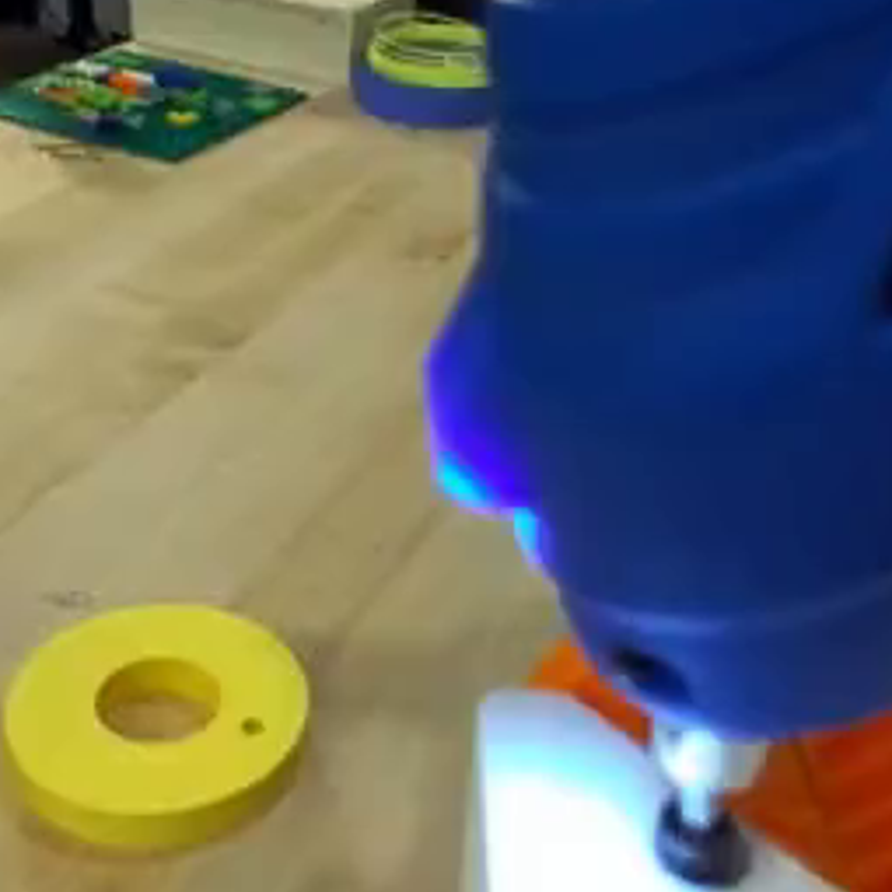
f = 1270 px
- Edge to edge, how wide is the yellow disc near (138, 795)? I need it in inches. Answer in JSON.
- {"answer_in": 3.3}
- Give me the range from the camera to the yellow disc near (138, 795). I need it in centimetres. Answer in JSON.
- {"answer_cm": 34.6}
